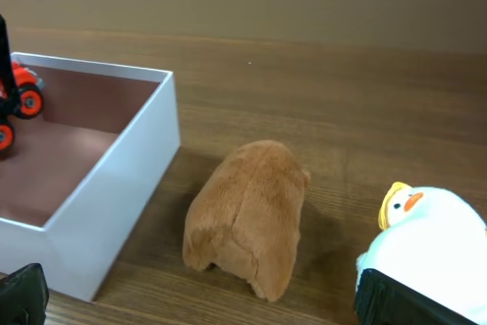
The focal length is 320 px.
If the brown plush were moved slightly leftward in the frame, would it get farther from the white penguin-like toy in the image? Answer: yes
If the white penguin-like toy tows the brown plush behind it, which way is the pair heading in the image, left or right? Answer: right
